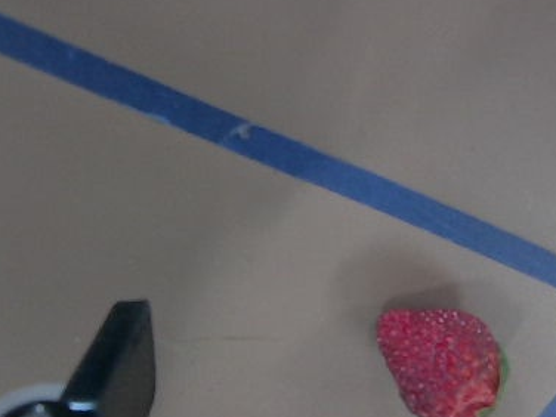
In order to align with the strawberry seen at (439, 354), should the arm translate left or right? Answer in a sentence.
Relative to the gripper, the strawberry seen at (439, 354) is on the right.

How far must the end effector move forward until its tips are level with the strawberry seen at (439, 354), in cm? Answer in a sentence.
Projected onto the approach axis, the distance from the fingertips to the strawberry seen at (439, 354) comes to 2.6 centimeters.

According to the camera on the gripper, do we move up or down to point at the strawberry seen at (439, 354)? Answer in a sentence.
In the gripper's camera frame, the direction toward the strawberry seen at (439, 354) is down.

